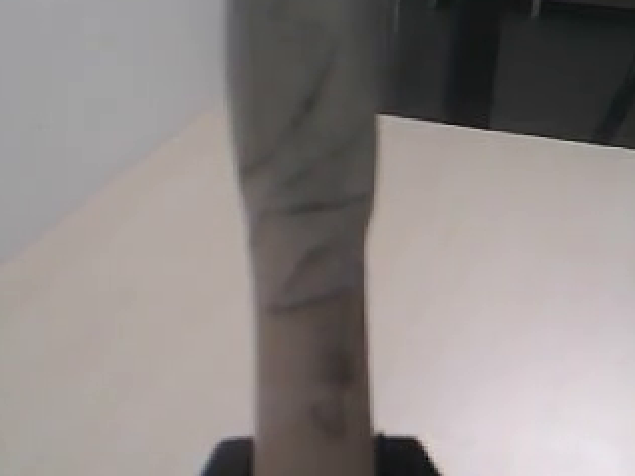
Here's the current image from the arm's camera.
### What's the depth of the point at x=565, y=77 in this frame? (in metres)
3.118 metres.

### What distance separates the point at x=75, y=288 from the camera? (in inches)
26.1 inches.

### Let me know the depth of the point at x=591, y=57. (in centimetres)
331.2 centimetres.

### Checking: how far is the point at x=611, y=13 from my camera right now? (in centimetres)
355.2 centimetres.

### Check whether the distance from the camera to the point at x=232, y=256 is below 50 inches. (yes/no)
Yes.

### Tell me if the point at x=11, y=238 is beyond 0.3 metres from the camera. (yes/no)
Yes.

